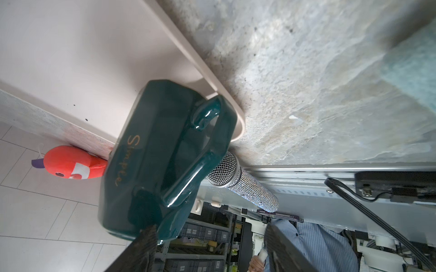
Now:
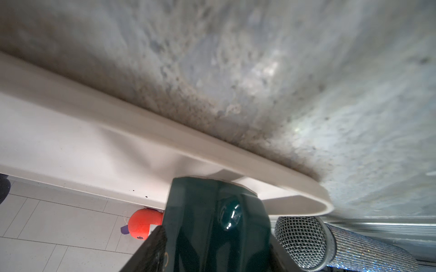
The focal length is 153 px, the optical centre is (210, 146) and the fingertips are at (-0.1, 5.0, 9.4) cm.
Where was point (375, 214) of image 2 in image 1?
[266, 159]
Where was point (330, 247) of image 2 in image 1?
[236, 173]
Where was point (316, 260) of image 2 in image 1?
[226, 180]
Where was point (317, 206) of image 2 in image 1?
[237, 131]
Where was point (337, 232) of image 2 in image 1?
[244, 171]
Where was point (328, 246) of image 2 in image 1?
[235, 172]
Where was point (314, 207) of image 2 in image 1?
[235, 133]
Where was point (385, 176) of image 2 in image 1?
[274, 116]
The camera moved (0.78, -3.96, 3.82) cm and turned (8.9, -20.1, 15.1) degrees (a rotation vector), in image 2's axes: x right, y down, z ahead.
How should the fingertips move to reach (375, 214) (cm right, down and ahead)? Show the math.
Match in image 1: (266, 159)
Lens distortion: small
With the camera's turn undone = (266, 159) rotated by (-8.9, 20.1, -15.1) degrees = (347, 162)
Disparity in y = 162 - 214 = -52 px
Pixels from centre = 162 - 146 = 16 px
Depth = (focal length × move down - pixels from centre × move ahead) / disparity = (153 × (-3.96) - 16 × 3.82) / (-52) = (-605.88 - 61.12) / (-52) = -667 / (-52) = 12.8 cm
Right of the camera ≈ 13.9 cm
Down from the camera ≈ 5.3 cm
Offset = (right, down, depth) - fingertips = (13.9, 5.3, 12.8) - (-0.1, 5.0, 9.4) = (14.0, 0.3, 3.4) cm
Between the fingers? no
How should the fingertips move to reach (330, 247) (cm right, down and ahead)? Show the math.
Match in image 1: (236, 173)
Lens distortion: small
With the camera's turn undone = (236, 173) rotated by (-8.9, 20.1, -15.1) degrees = (311, 187)
Disparity in y = 187 - 247 = -60 px
Pixels from centre = 187 - 146 = 41 px
Depth = (focal length × move down - pixels from centre × move ahead) / disparity = (153 × (-3.96) - 41 × 3.82) / (-60) = (-605.88 - 156.62) / (-60) = -762.5 / (-60) = 12.7 cm
Right of the camera ≈ 10.0 cm
Down from the camera ≈ 7.8 cm
Offset = (right, down, depth) - fingertips = (10.0, 7.8, 12.7) - (-0.1, 5.0, 9.4) = (10.1, 2.8, 3.3) cm
Between the fingers? no
